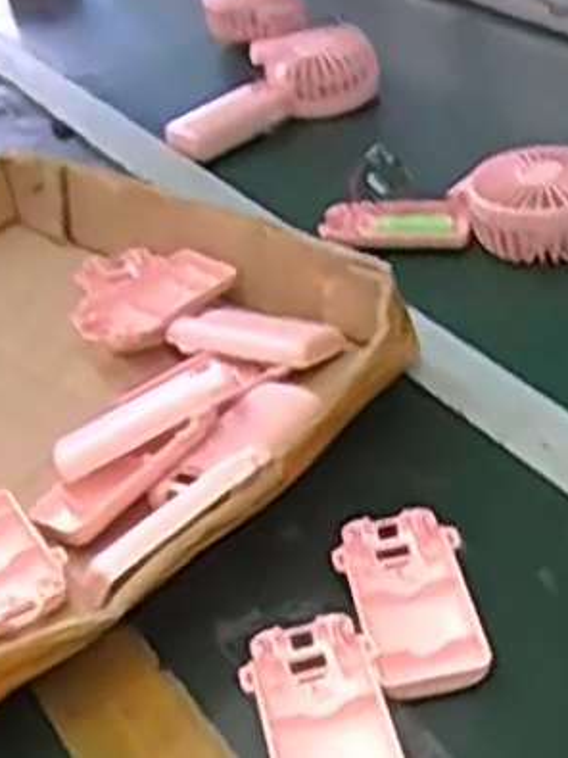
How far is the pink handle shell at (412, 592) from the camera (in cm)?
52.5
